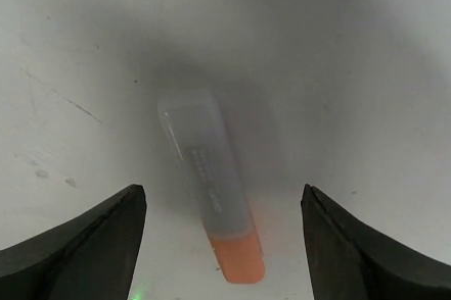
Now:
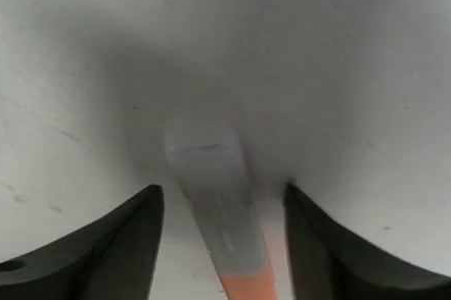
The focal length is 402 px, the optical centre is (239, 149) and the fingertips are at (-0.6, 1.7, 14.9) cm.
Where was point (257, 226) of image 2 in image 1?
[241, 188]
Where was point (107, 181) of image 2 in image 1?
[114, 153]
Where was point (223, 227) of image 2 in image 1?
[209, 185]
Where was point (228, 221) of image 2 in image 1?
[213, 180]
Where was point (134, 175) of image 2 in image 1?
[136, 146]
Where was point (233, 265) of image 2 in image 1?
[220, 226]
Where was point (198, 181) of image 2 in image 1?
[184, 137]
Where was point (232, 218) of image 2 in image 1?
[216, 176]
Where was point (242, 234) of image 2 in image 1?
[227, 193]
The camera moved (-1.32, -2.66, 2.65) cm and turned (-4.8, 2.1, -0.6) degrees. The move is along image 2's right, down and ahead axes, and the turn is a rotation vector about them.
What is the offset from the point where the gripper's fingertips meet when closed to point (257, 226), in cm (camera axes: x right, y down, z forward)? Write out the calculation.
Same point in image 1: (241, 188)
Lens distortion: small
With the camera's turn undone = (241, 188) rotated by (4.8, -2.1, 0.6) degrees = (226, 154)
Disparity in y = 154 - 226 = -72 px
Pixels from centre = 154 - 149 = 5 px
Depth = (focal length × move down - pixels from centre × move ahead) / disparity = (402 × (-2.66) - 5 × 2.65) / (-72) = (-1069.32 - 13.25) / (-72) = -1082.57 / (-72) = 15.0 cm
Right of the camera = (x - centre x) × depth / focal length = (257 - 239) × 15.0 / 402 = 0.7 cm
Down from the camera = (y - centre y) × depth / focal length = (226 - 149) × 15.0 / 402 = 2.9 cm
From the fingertips = (right, down, depth) - fingertips = (0.7, 2.9, 15.0) - (-0.6, 1.7, 14.9) = (1.3, 1.2, 0.1) cm
Would the fingertips close on that exact spot? yes
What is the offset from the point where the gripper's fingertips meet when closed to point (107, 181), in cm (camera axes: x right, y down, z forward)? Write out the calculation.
Same point in image 1: (114, 153)
Lens distortion: small
With the camera's turn undone = (114, 153) rotated by (4.8, -2.1, 0.6) degrees = (97, 118)
Disparity in y = 118 - 181 = -63 px
Pixels from centre = 118 - 149 = -31 px
Depth = (focal length × move down - pixels from centre × move ahead) / disparity = (402 × (-2.66) - (-31) × 2.65) / (-63) = (-1069.32 - (-82.15)) / (-63) = -987.17 / (-63) = 15.7 cm
Right of the camera = (x - centre x) × depth / focal length = (107 - 239) × 15.7 / 402 = -5.2 cm
Down from the camera = (y - centre y) × depth / focal length = (181 - 149) × 15.7 / 402 = 1.2 cm
From the fingertips = (right, down, depth) - fingertips = (-5.2, 1.2, 15.7) - (-0.6, 1.7, 14.9) = (-4.6, -0.5, 0.8) cm
Would the fingertips close on that exact spot? maybe
